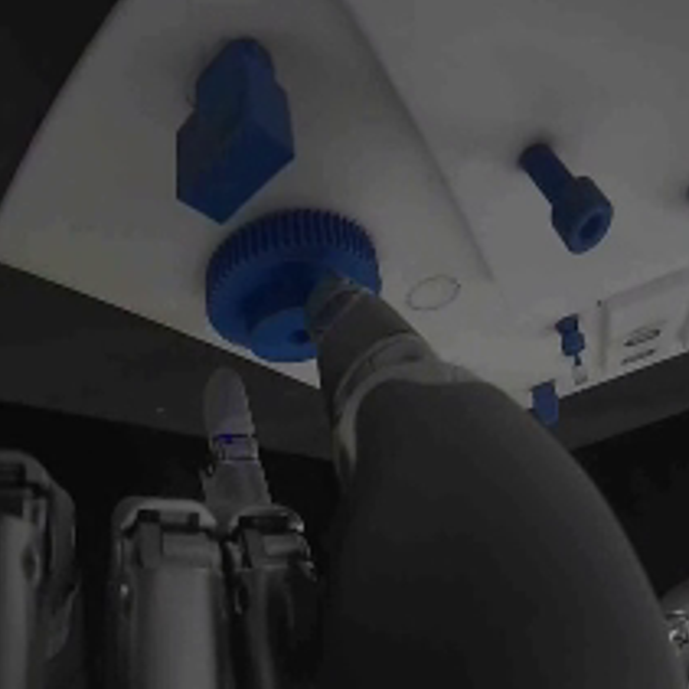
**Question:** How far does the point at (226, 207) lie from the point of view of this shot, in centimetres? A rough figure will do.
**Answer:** 9

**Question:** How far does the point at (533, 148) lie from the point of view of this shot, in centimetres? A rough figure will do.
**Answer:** 10

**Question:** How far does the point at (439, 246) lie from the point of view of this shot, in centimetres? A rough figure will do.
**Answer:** 16

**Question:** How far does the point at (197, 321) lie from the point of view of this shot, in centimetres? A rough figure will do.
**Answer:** 17

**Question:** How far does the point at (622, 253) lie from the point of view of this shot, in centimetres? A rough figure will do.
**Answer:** 16

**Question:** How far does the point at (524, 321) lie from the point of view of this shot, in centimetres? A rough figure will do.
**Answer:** 23

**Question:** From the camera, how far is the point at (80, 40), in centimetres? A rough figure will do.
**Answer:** 8

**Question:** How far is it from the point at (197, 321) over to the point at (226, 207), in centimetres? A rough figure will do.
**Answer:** 9

